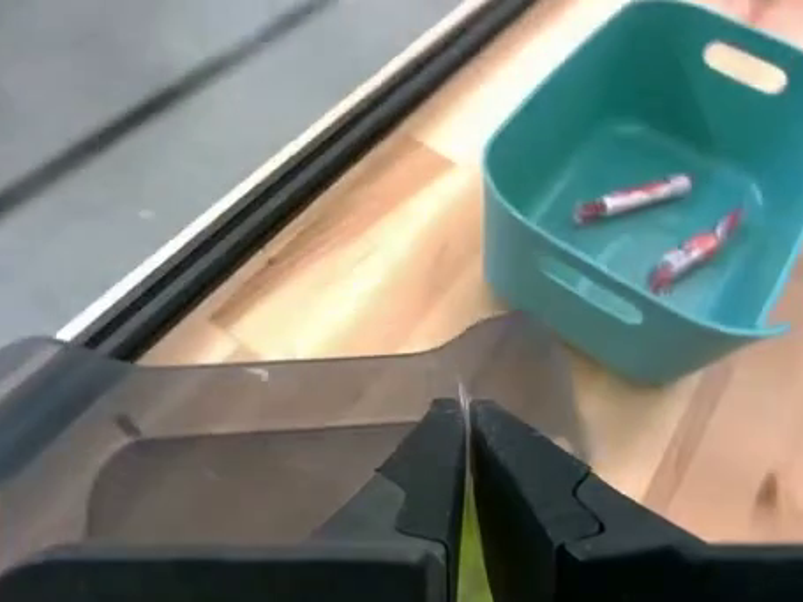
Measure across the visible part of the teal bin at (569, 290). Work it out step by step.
Actual size ≈ 15.5 cm
Edges: (507, 118), (797, 252)
Apparent size = sqrt((797 - 507)^2 + (252 - 118)^2) = 319 px
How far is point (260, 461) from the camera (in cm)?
24.7
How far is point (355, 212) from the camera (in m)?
0.329
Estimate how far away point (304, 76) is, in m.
1.703
